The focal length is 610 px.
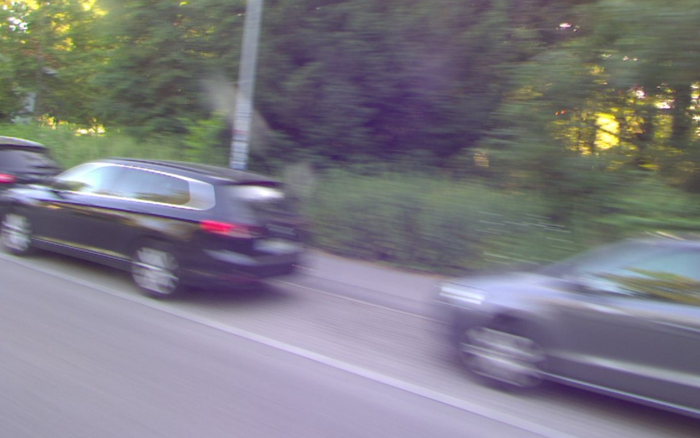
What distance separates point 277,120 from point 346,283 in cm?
653

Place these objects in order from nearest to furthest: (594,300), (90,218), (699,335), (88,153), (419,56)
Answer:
(699,335), (594,300), (90,218), (419,56), (88,153)

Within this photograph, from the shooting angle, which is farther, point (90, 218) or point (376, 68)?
point (376, 68)

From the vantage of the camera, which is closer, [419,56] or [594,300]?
[594,300]

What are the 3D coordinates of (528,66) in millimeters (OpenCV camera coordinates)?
(3375, -2767, 11192)

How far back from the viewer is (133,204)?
7.13 metres

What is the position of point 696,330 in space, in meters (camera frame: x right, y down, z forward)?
(2.41, 0.74, 4.18)

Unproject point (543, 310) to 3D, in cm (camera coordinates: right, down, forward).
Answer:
(153, 69, 478)

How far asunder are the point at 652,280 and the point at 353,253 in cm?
567

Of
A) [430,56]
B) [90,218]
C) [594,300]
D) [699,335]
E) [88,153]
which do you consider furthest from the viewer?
[88,153]

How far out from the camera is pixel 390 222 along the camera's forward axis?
10.1 metres

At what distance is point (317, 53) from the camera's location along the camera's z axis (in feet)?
41.9

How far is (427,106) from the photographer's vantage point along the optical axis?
1325 cm

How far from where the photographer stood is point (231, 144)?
14499 millimetres

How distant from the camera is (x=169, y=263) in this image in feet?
22.1

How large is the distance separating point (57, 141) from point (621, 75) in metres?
15.4

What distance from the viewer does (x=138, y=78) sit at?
653 inches

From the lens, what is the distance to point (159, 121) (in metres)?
15.7

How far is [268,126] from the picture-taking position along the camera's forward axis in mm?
13997

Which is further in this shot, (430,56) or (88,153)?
(88,153)

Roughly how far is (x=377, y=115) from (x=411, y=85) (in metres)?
1.32

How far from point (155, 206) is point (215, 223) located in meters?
0.92

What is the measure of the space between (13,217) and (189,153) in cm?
514
